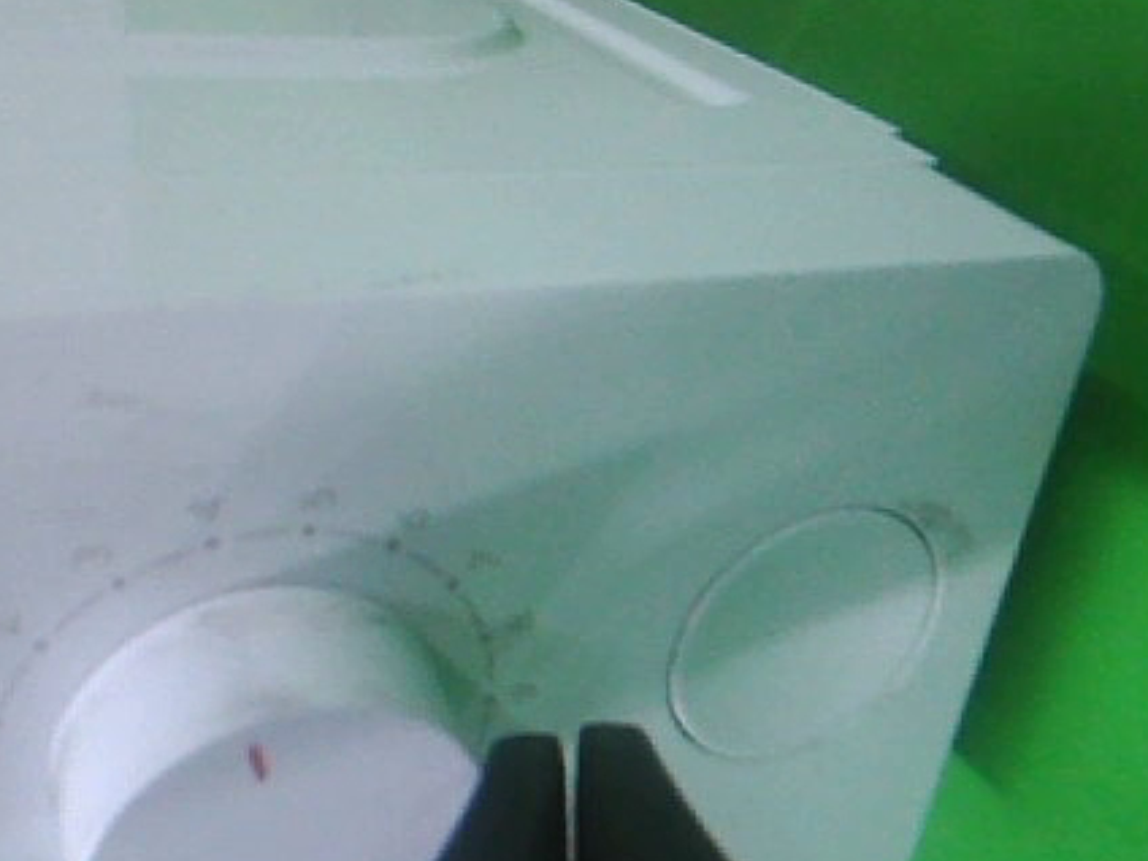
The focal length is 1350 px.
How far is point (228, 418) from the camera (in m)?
0.110
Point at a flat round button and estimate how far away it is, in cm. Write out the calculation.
Location: (808, 634)
Edge pixels: (678, 723), (926, 541)
Size in the image = √((926 − 678)² + (723 − 541)²) = 308 px
Actual size ≈ 3.3 cm
Depth = focal length × actual size ÷ size in the image = 1350 × 3.3 ÷ 308 = 14.5 cm
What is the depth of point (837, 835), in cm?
16.8
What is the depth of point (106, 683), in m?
0.115
